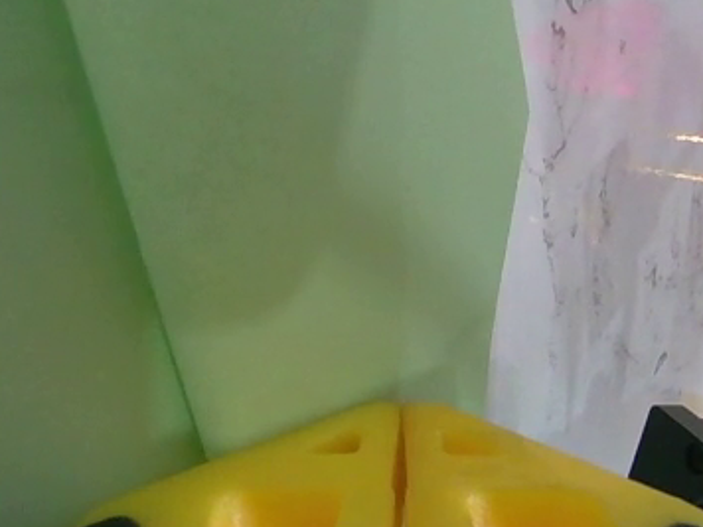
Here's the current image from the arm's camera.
Q: With respect to the gripper, is the paper at (259,87) located on the left or on the right?
A: left
Q: What's the range from the camera to the paper at (259,87) in cm?
A: 7.6
